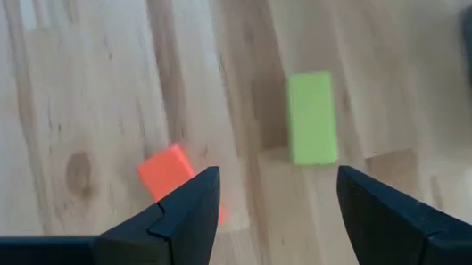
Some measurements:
which way does the green bar at (310, 116) need to move to get to the red block at (170, 171)? left or right? Left
in the photo, does the red block at (170, 171) have to go down or up to get to the green bar at (310, 116)? Up
Is the green bar at (310, 116) less wide than 1.5 centimetres? Answer yes or no. No
